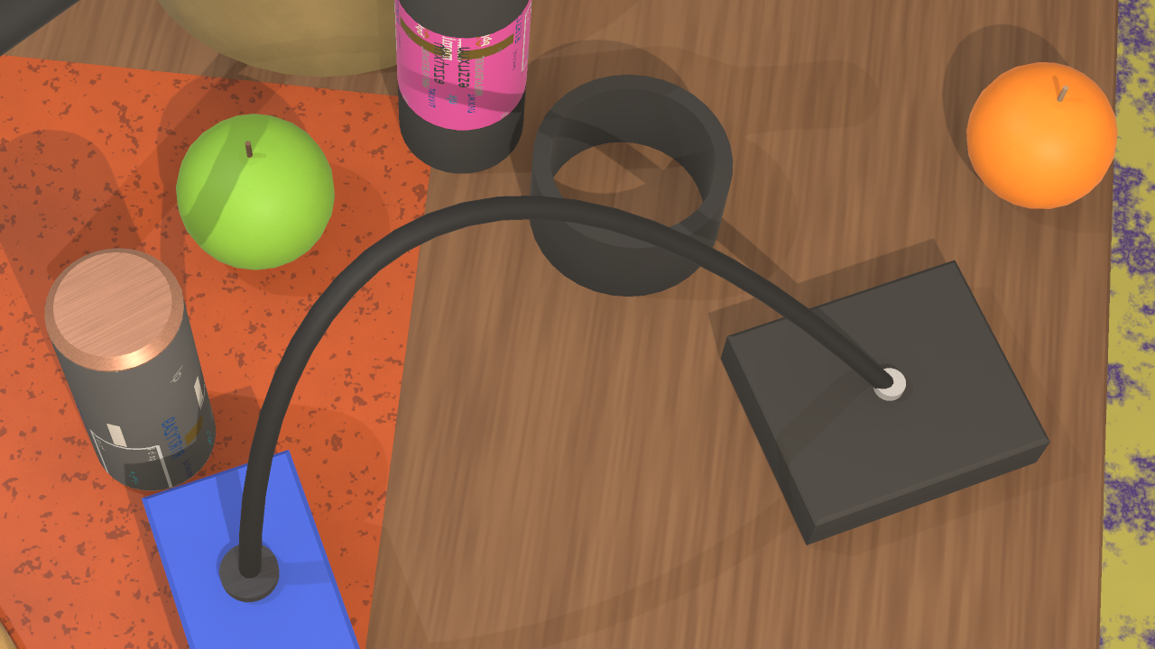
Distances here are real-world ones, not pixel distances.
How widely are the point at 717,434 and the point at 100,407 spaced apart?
0.28 metres

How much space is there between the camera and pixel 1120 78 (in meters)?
2.06

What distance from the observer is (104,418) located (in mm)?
824

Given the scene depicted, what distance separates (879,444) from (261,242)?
0.938ft

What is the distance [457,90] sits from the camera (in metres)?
0.91

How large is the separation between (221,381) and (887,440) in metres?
0.30

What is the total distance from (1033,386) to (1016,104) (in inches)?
5.13

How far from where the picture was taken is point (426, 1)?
855 millimetres

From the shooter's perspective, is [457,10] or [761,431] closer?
[457,10]

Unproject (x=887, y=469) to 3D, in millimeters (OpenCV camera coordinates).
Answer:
(135, 63, 891)

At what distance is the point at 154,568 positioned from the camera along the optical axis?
881 mm

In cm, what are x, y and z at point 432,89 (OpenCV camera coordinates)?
(-6.5, -10.5, 91.4)

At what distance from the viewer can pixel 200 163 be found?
0.90 m

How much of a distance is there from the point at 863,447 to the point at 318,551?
0.801 feet

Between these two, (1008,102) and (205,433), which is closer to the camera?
(205,433)

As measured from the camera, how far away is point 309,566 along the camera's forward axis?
0.81 metres

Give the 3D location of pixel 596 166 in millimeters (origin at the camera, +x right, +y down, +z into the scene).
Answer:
(9, -76, 982)

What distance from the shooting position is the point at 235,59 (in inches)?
39.23

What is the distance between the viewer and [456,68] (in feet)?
2.93

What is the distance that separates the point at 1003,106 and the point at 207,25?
0.38 meters
